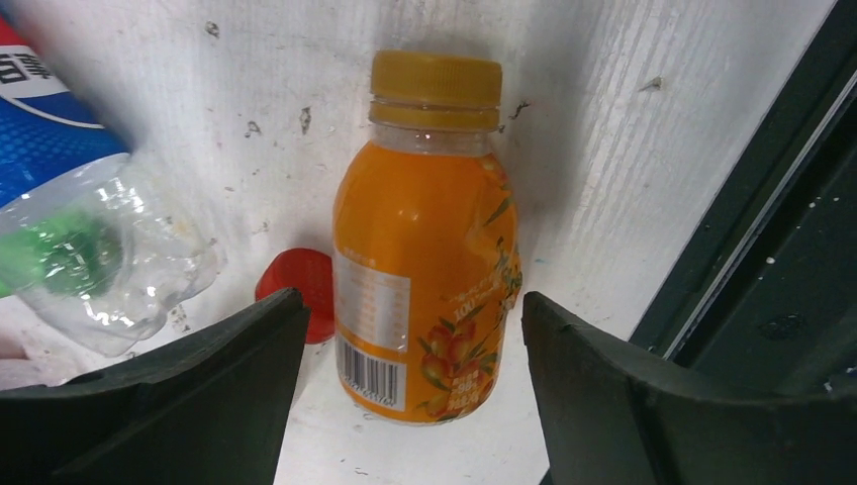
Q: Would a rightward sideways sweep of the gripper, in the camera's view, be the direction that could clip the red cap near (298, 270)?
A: No.
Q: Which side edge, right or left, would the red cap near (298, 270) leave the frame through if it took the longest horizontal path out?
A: Right.
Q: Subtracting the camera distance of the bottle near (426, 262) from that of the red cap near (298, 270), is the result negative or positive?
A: Positive.
